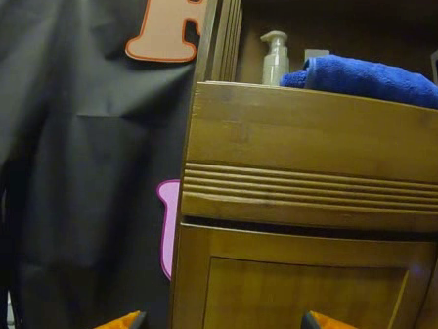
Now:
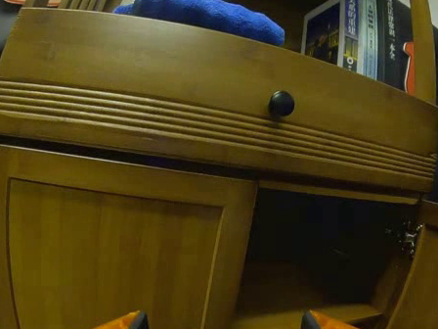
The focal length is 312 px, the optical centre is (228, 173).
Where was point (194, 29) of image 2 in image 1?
[371, 102]
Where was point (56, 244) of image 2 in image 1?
[254, 312]
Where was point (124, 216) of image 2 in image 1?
[322, 285]
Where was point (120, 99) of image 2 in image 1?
[318, 179]
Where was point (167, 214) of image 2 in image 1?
[361, 281]
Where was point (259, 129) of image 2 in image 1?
out of view
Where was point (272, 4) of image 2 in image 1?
[394, 43]
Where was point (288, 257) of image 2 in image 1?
hidden
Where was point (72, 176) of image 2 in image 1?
[277, 253]
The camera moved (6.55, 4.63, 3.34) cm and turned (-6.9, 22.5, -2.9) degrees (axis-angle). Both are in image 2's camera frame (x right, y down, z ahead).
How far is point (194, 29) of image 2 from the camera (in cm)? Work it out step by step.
Match in image 1: (371, 102)
Lens distortion: too large to triangulate
Depth: about 27.5 cm
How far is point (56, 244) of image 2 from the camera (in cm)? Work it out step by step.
Match in image 1: (254, 312)
Lens distortion: too large to triangulate
Depth: about 25.5 cm
